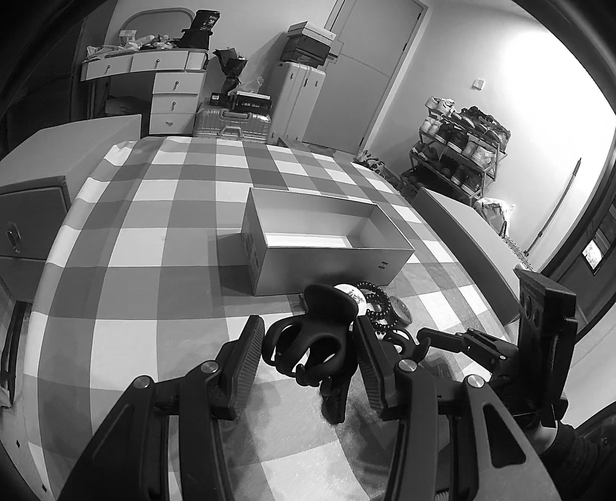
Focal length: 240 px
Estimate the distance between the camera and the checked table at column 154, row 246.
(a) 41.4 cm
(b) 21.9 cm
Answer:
(b) 21.9 cm
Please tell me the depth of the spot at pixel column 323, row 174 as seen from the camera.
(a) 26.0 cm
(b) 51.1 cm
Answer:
(b) 51.1 cm
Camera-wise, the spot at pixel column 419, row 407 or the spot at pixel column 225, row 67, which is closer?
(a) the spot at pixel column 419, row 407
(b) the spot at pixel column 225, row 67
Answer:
(a) the spot at pixel column 419, row 407
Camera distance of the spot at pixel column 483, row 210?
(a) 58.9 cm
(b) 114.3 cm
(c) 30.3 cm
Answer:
(b) 114.3 cm
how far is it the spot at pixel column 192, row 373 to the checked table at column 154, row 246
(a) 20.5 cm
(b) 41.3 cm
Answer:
(a) 20.5 cm
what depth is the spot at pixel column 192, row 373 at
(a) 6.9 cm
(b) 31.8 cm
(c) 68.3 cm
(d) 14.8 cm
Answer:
(a) 6.9 cm
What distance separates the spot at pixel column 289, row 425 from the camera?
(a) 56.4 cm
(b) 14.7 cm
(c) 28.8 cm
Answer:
(b) 14.7 cm
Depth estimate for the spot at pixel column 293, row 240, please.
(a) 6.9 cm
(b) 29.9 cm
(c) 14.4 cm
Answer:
(b) 29.9 cm
